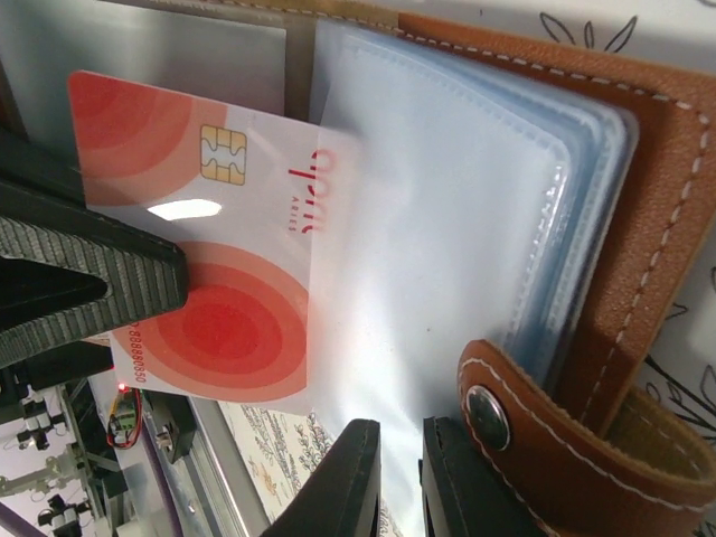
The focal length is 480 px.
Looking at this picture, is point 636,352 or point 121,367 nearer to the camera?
point 636,352

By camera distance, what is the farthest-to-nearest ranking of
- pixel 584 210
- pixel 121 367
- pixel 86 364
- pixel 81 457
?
pixel 81 457, pixel 86 364, pixel 121 367, pixel 584 210

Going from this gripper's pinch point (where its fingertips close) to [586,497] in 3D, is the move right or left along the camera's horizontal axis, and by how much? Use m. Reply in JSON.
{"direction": "right", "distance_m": 0.018}

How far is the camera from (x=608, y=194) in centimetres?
5.3

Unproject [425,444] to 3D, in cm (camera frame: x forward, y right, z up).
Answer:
(8.0, 1.2, -3.0)

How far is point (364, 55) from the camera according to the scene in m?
0.08

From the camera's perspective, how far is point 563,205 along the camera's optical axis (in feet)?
0.18

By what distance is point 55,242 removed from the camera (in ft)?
0.32

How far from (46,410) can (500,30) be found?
3.81 m

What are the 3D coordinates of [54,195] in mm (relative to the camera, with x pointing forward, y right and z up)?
(104, -62, 15)

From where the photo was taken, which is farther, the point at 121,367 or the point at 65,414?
the point at 65,414

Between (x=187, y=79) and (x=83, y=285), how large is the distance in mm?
51

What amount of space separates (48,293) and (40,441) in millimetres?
3774

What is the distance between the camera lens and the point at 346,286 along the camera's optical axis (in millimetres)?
101

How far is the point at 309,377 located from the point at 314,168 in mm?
58

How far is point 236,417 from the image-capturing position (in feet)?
0.75

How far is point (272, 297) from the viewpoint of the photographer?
11.4 cm

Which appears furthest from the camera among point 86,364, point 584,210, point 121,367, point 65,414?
point 65,414

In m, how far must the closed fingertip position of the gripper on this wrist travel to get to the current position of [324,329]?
0.03

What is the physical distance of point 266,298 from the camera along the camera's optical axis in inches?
4.49

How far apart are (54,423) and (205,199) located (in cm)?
375.8

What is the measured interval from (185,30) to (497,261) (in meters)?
0.07

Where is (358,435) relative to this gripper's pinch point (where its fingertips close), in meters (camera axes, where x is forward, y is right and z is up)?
(-0.012, -0.010, 0.006)

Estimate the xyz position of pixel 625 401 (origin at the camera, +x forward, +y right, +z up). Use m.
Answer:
(0.063, 0.037, -0.018)

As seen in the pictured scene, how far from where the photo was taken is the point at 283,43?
9.4 cm

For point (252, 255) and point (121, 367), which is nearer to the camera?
point (252, 255)

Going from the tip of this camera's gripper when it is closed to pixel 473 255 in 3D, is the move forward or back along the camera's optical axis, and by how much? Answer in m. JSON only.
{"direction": "back", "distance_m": 0.024}
